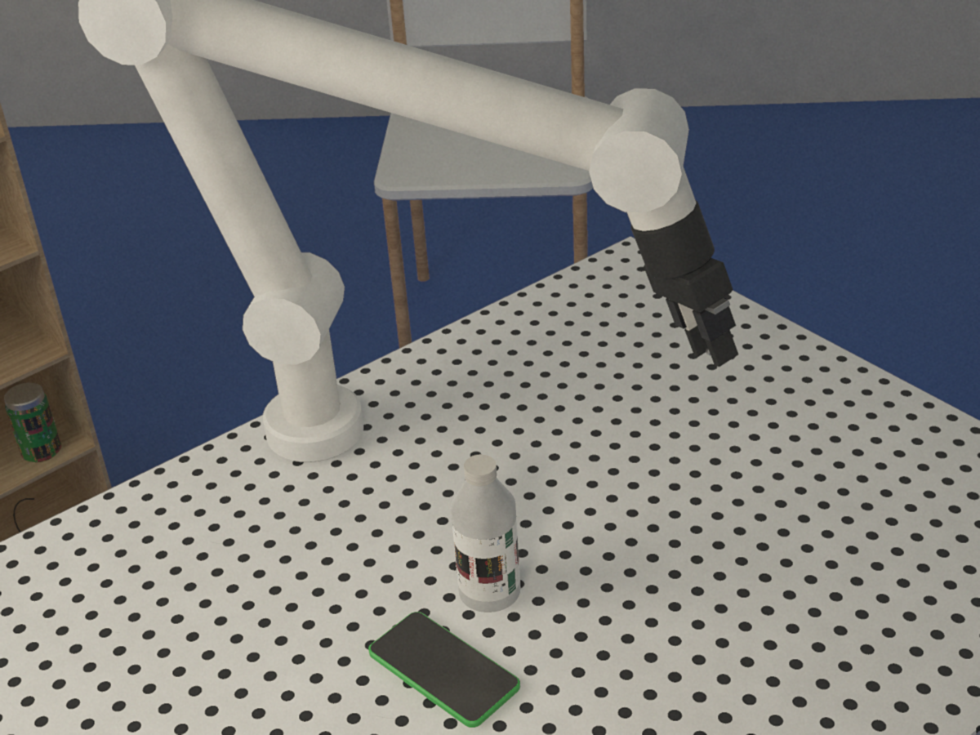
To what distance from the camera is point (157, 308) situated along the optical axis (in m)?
3.213

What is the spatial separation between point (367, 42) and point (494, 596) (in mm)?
540

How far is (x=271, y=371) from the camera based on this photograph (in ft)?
9.766

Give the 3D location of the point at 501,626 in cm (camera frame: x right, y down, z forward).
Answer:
(1.1, 25.0, 130.3)

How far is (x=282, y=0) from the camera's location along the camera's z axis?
12.518 ft

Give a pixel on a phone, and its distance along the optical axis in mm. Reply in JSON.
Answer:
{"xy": [444, 669], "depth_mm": 1253}

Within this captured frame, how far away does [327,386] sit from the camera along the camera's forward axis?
4.920 feet

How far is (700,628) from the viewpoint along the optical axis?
1.287 meters

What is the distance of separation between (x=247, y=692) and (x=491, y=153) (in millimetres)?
1694

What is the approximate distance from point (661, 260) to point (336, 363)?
1753mm

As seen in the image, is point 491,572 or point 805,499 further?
point 805,499

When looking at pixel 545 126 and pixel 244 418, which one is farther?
pixel 244 418

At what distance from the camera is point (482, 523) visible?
4.110 ft

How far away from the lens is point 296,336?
142.6cm

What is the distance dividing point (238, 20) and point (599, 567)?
25.01 inches

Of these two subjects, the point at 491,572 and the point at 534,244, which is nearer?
the point at 491,572

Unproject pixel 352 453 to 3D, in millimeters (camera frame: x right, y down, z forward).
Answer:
(-156, 98, 1530)

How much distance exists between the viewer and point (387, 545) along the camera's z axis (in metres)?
1.405
